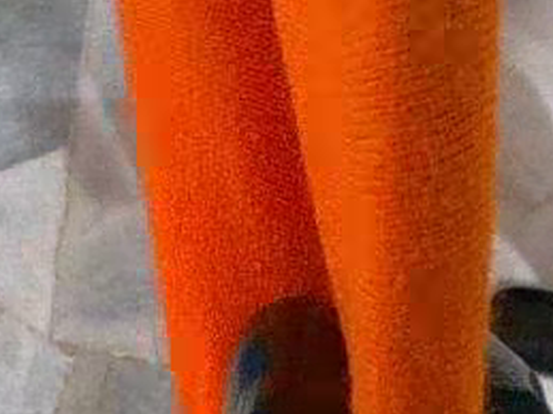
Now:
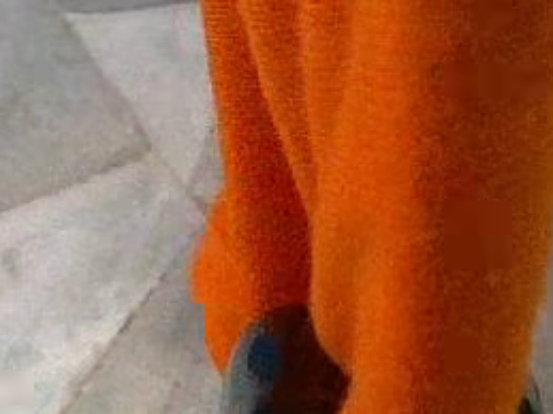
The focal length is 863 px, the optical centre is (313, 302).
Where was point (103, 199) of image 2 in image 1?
out of view
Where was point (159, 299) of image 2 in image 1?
out of view
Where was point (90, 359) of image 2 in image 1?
out of view
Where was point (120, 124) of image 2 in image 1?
out of view
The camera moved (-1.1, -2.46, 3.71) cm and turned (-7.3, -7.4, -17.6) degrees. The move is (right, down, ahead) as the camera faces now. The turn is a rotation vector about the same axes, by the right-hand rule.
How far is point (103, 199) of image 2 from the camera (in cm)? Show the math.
Same point in image 1: out of view, so can't triangulate
Depth by eye ≈ 70.7 cm
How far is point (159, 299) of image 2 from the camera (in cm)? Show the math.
Same point in image 1: out of view, so can't triangulate
Depth by eye ≈ 69.2 cm
